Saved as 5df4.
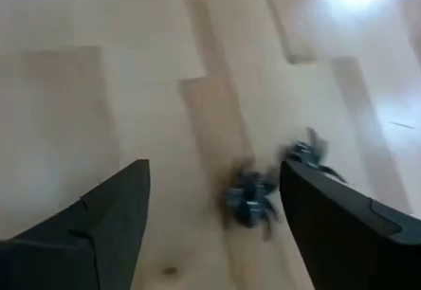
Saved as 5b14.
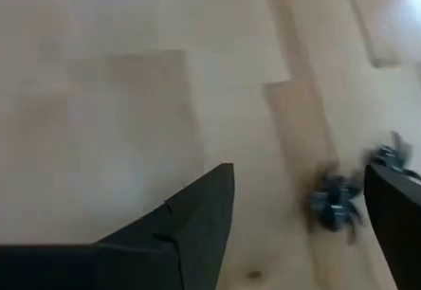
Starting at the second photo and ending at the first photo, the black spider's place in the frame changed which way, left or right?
Left.
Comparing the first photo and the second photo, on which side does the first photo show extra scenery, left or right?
Right.
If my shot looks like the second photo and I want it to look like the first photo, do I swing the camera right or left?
Right.
